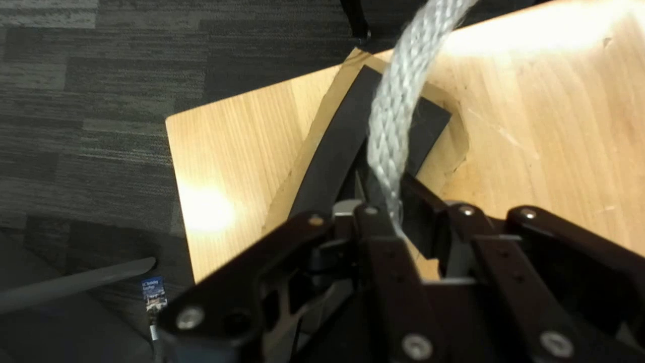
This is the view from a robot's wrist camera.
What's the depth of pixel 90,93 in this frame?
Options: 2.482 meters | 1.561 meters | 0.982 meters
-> 1.561 meters
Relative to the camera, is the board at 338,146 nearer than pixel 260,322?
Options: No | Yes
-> No
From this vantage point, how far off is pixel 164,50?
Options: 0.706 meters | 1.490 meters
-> 1.490 meters
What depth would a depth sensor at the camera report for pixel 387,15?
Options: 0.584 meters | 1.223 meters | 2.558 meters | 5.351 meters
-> 1.223 meters
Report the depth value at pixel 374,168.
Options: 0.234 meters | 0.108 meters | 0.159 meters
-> 0.159 meters
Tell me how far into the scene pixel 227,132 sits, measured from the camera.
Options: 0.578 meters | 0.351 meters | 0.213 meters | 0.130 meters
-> 0.351 meters
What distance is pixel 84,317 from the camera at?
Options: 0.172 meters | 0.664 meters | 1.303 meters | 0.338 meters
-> 1.303 meters
